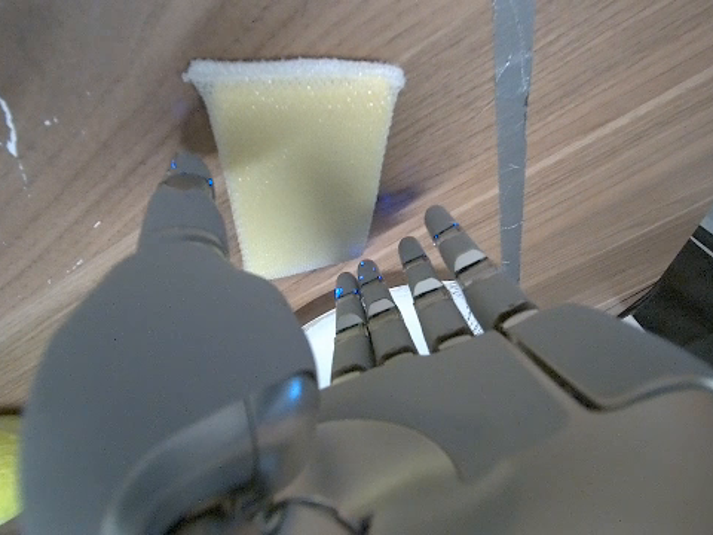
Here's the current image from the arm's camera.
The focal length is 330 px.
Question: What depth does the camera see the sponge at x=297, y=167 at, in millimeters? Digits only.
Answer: 155

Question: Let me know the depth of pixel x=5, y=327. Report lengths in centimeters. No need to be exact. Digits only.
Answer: 18

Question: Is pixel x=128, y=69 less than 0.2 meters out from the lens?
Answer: yes

